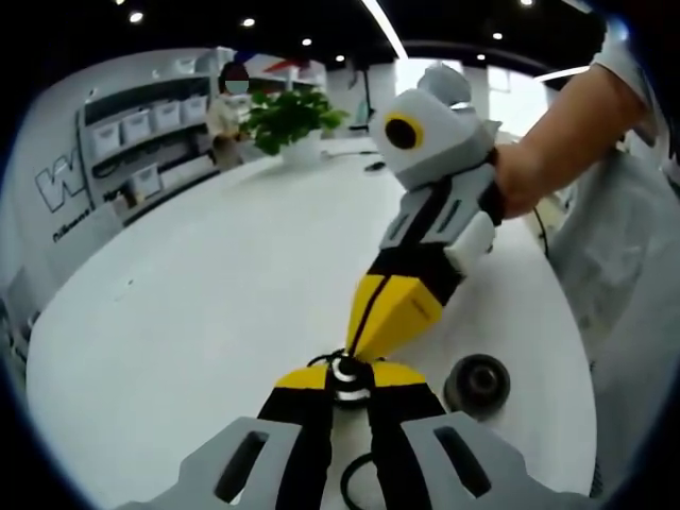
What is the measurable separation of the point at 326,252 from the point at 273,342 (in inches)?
5.06

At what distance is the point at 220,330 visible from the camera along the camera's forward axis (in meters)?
0.17

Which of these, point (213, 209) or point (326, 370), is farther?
point (213, 209)

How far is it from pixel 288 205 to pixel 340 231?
0.533 ft

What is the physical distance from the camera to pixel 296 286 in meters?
0.22

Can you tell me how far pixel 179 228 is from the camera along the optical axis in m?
0.41

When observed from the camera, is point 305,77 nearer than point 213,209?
No

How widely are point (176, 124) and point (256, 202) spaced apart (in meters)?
1.94

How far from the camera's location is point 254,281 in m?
0.23

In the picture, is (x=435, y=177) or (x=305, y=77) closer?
(x=435, y=177)

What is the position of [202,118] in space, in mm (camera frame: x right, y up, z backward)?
(-1392, 1383, -1537)

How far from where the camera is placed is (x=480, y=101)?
3116mm

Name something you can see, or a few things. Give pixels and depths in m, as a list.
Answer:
- small metal wheel [349,373]: 0.121 m

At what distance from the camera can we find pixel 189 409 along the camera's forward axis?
4.28 inches

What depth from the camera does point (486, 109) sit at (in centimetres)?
316.1

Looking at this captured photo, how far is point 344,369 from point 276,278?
0.444 ft

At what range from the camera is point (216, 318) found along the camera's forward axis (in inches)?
7.36

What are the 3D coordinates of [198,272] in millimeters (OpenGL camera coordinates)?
(-197, -15, -255)
